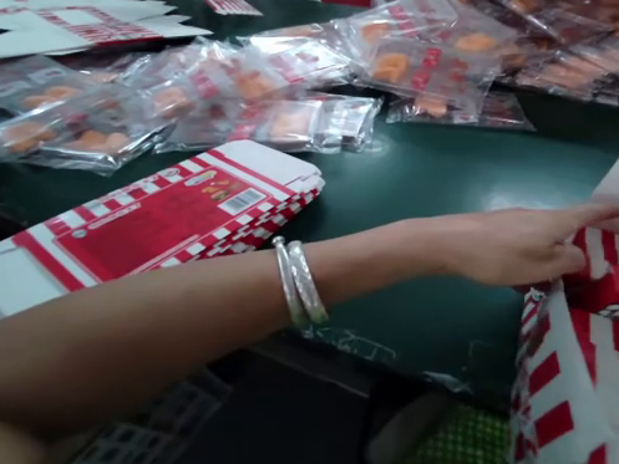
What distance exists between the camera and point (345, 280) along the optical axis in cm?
20.8

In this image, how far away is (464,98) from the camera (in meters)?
0.589

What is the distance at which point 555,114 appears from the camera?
623mm

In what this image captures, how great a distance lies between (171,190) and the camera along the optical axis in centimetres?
45.7

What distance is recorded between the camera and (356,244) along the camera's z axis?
0.669ft

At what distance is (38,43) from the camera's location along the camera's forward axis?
78.9cm

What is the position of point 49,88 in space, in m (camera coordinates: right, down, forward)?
(-0.432, -0.328, 0.713)

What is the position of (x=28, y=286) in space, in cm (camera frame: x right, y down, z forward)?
(-21.7, 4.7, 40.2)

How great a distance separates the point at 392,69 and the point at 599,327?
58.8cm

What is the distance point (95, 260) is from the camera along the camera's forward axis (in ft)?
1.344

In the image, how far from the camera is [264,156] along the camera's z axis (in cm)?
48.4

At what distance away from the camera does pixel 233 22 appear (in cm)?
137.4

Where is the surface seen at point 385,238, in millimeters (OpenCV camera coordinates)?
(39, 4, 201)
